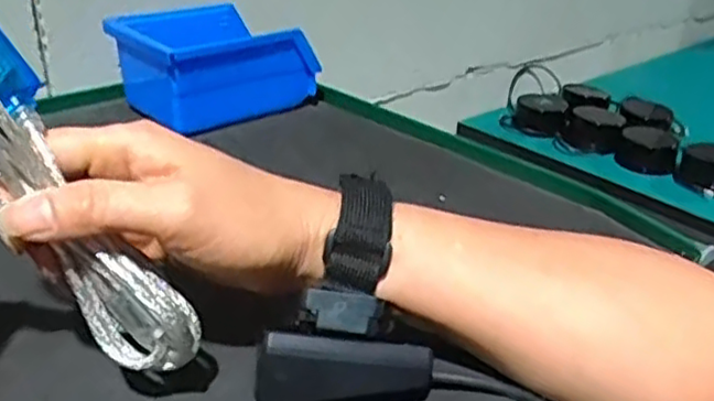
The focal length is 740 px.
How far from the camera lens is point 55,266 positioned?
29.2 centimetres

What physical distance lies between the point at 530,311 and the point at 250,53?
37.1 cm

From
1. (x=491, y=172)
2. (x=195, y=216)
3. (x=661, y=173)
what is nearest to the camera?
(x=195, y=216)

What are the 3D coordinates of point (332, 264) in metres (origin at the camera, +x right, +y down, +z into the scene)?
(-0.010, 0.027, 0.306)

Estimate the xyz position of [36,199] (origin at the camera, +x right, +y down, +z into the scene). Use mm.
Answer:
(-113, 0, 271)

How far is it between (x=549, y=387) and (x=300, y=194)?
13.4 centimetres

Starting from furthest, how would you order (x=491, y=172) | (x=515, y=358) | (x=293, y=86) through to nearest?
(x=293, y=86) > (x=491, y=172) > (x=515, y=358)

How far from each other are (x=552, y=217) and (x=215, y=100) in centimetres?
27.9

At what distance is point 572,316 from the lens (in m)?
0.296

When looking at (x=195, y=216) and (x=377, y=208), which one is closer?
(x=195, y=216)

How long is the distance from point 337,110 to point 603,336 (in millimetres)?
397

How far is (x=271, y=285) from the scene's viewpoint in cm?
33.3

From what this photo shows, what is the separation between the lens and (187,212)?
276mm

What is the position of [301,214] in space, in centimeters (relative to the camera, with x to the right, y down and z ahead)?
(-2.2, 0.6, 30.6)

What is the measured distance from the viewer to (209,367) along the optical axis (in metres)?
0.339

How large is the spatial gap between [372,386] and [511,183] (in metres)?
0.262

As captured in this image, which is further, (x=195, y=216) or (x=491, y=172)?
(x=491, y=172)

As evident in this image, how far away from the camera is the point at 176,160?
0.970 feet

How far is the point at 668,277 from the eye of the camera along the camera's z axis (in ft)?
1.015

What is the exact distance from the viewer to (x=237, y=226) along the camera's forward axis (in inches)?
11.37

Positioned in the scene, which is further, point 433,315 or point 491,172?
point 491,172

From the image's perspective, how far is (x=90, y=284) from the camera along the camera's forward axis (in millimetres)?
293

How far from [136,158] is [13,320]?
0.425ft
